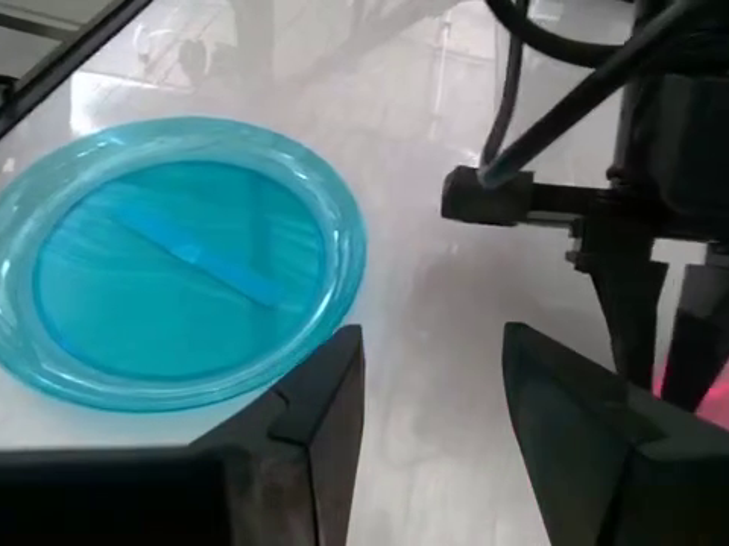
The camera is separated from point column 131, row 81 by 31cm.
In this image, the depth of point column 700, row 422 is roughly 6cm.
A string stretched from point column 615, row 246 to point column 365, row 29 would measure 30cm.
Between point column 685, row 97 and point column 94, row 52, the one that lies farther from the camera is point column 94, row 52.
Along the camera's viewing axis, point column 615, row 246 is 17cm out.
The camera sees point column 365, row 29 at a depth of 39cm.
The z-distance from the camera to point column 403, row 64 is 36cm.
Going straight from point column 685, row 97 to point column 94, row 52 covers 35cm.
